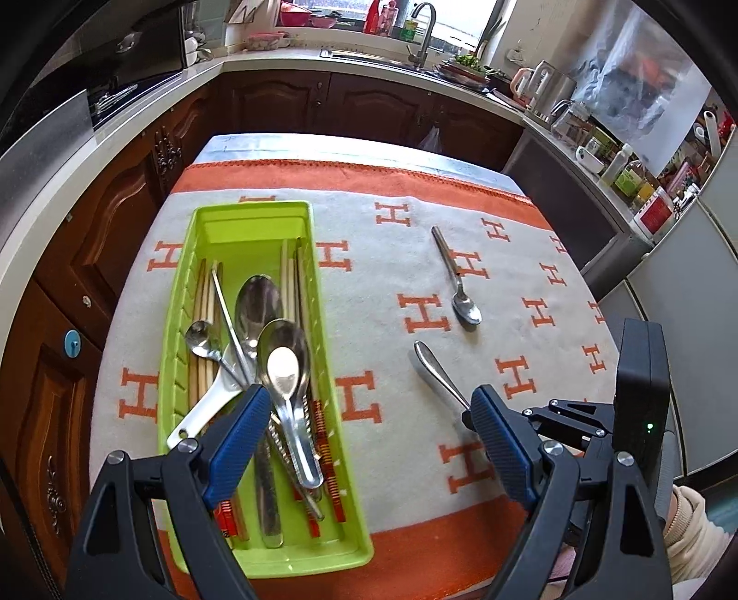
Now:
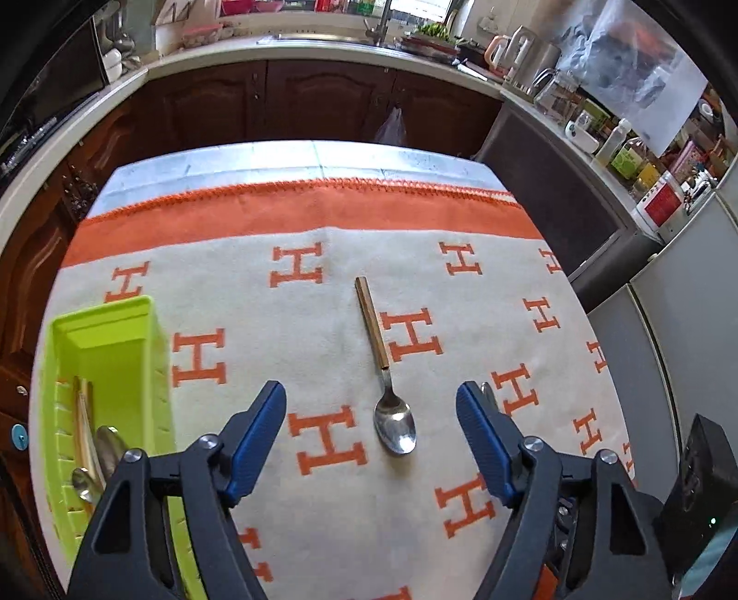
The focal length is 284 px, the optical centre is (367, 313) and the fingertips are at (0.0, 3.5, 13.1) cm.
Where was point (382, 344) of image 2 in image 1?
[454, 264]
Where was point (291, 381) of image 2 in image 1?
[397, 275]
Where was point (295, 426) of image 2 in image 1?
[403, 301]
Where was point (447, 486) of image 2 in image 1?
[502, 358]
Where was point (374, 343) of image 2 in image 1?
[448, 264]
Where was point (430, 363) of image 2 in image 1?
[482, 282]
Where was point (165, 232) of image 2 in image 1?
[284, 180]
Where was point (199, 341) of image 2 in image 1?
[328, 246]
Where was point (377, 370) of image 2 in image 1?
[451, 278]
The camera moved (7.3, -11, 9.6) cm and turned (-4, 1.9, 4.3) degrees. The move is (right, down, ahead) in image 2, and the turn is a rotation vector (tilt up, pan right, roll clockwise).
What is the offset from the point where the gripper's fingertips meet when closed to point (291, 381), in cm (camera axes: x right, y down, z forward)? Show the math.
Match in image 1: (397, 275)
Lens distortion: small
Without the rotation = (397, 275) rotated by (4, -1.9, -4.3) degrees = (384, 253)
Shift in y = 253 - 381 = -128 px
Pixels from centre = 253 - 313 = -60 px
Depth = (focal length * move down - pixels from centre * move ahead) / shift = (284 * (-11) - (-60) * 9.6) / (-128) = (-3124 - (-576)) / (-128) = -2548 / (-128) = 19.9 cm
Right of the camera ~ -5.6 cm
Down from the camera ~ 5.0 cm
Offset = (right, down, depth) - fingertips = (-5.6, 5.0, 19.9) - (0.0, 3.5, 13.1) = (-5.6, 1.5, 6.8) cm
Between the fingers? no
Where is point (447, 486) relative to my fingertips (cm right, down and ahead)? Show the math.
Match in image 1: (502, 358)
Lens distortion: too large to triangulate
Estimated depth ~ 17.6 cm
Right of the camera ~ 5.9 cm
Down from the camera ~ 12.8 cm
Offset = (right, down, depth) - fingertips = (5.9, 12.8, 17.6) - (0.0, 3.5, 13.1) = (5.9, 9.3, 4.5) cm
Between the fingers? no
